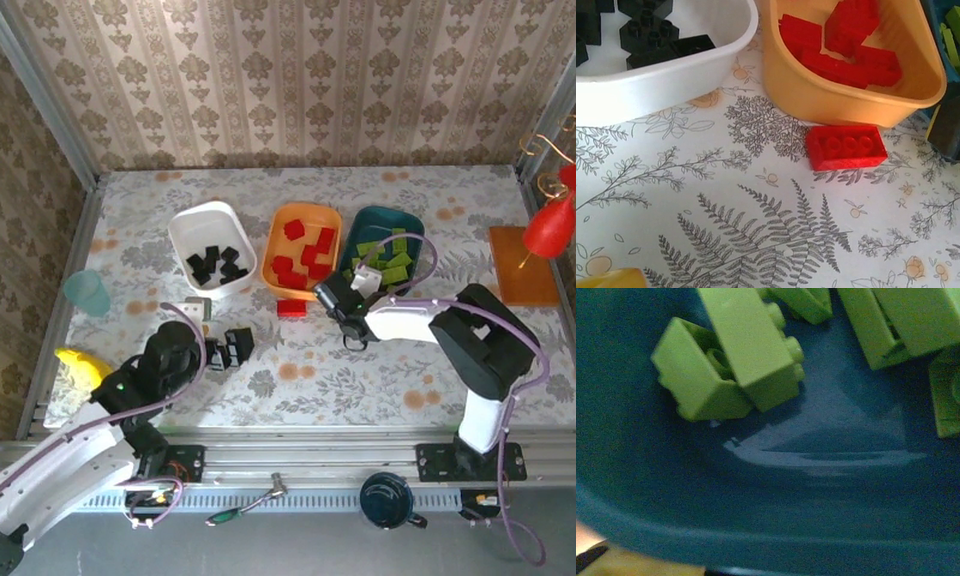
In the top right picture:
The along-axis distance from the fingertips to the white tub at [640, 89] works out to 12.7 cm.
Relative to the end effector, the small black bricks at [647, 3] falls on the left.
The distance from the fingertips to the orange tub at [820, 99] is 18.2 cm.
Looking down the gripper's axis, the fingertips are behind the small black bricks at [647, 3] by 22.3 cm.
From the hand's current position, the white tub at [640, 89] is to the left.
